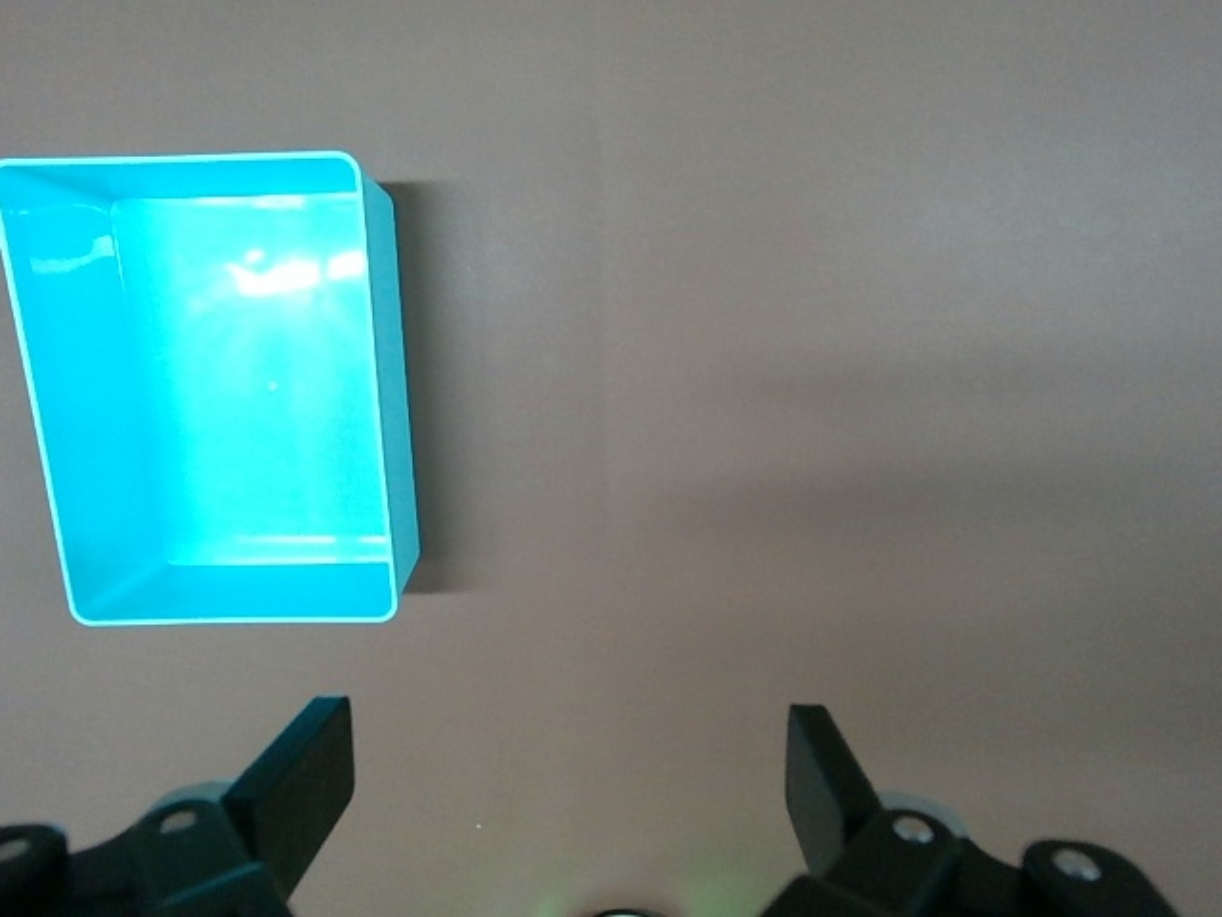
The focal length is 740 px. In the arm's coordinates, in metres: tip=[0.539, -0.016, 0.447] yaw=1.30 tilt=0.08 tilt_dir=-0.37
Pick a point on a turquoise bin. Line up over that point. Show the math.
Turquoise bin: at (377, 383)
Spot straight below the gripper: (608, 450)
Error right in the image ≈ -0.156 m
Error up in the image ≈ 0.065 m
Image right, in the arm's axes = (cos(yaw), sin(yaw)) = (cos(1.30), sin(1.30)) = (0.267, 0.964)
Image up, in the arm's axes = (-sin(yaw), cos(yaw)) = (-0.964, 0.267)
Move = error right × image right + error up × image up = -0.156 × (0.267, 0.964) + 0.065 × (-0.964, 0.267) = (-0.104, -0.133) m
Goal = tip + move = (0.539, -0.016) + (-0.104, -0.133) = (0.435, -0.149) m
Length of the move = √((-0.104)² + (-0.133)²) = 0.169 m
Already lined up (within 0.02 m)? 0.169 ≥ 0.02, so no
